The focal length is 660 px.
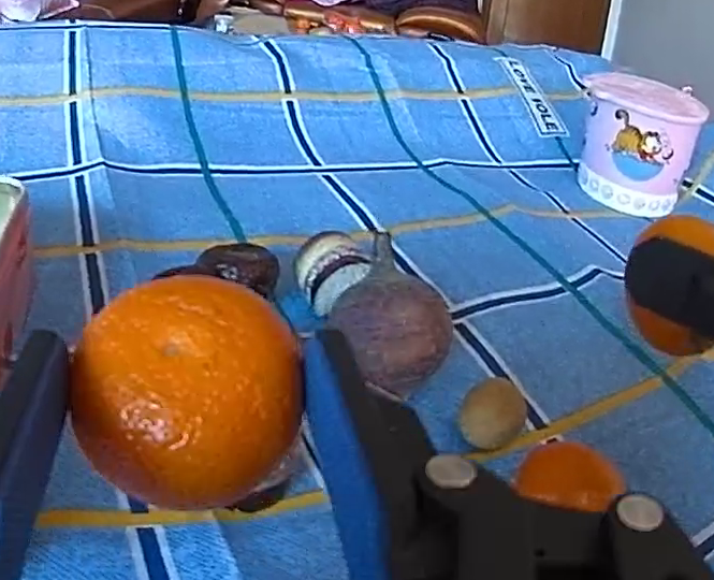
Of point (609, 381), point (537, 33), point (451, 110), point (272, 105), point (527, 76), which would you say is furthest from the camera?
point (537, 33)

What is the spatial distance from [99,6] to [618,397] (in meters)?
2.853

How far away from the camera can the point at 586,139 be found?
0.476m

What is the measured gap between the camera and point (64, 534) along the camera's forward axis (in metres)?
0.168

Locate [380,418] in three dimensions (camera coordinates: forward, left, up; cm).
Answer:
(9.8, -0.4, -1.9)

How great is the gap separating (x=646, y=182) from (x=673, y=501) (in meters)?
0.284

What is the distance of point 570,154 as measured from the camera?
1.740 ft

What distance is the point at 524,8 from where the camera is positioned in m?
4.001

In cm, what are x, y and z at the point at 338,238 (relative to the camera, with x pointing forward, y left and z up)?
(29.0, 0.8, 2.2)

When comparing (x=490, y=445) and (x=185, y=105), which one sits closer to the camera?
(x=490, y=445)

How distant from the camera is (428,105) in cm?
50.6

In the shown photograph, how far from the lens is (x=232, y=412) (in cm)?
10.7

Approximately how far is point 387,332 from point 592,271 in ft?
0.550

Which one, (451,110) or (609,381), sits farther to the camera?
(451,110)

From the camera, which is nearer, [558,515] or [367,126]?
[558,515]

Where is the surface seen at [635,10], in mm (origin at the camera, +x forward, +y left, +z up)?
(3738, -1910, 1669)

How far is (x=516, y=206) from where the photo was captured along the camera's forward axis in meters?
0.413

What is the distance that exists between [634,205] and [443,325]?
28.5 cm

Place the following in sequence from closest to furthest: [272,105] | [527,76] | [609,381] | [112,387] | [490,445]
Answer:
[112,387] → [490,445] → [609,381] → [272,105] → [527,76]

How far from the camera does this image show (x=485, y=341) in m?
0.294

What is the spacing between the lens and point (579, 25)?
403.7 centimetres

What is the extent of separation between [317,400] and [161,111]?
0.344 meters

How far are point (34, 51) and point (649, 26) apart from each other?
4067mm
